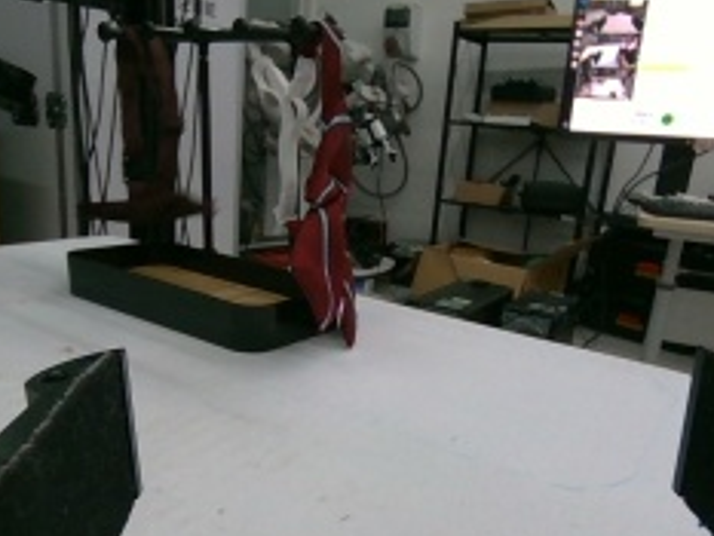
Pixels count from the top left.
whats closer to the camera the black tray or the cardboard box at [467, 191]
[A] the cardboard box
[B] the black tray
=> [B] the black tray
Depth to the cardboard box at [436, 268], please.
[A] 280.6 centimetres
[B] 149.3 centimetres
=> [A] 280.6 centimetres
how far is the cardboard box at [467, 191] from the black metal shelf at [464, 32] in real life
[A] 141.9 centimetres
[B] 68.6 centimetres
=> [B] 68.6 centimetres
